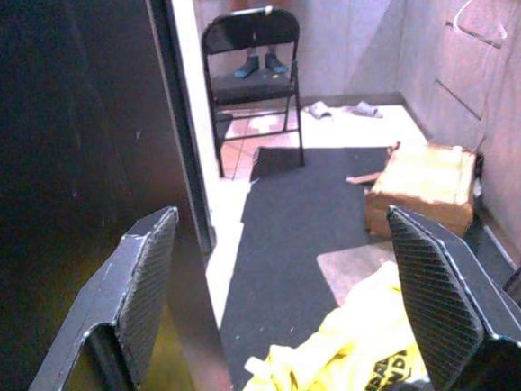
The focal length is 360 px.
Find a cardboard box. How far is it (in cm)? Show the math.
Pixel: (427, 179)
Edge pixels: (370, 190), (471, 190)
Size in the image = 471 - 370 = 101 px
Physical size ≈ 27.3 cm
Distance from the camera = focal length * physical size / size in the image = 360 * 27.3 / 101 = 97.3 cm
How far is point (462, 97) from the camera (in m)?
1.23
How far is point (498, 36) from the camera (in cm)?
103.9
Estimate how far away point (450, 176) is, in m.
1.06
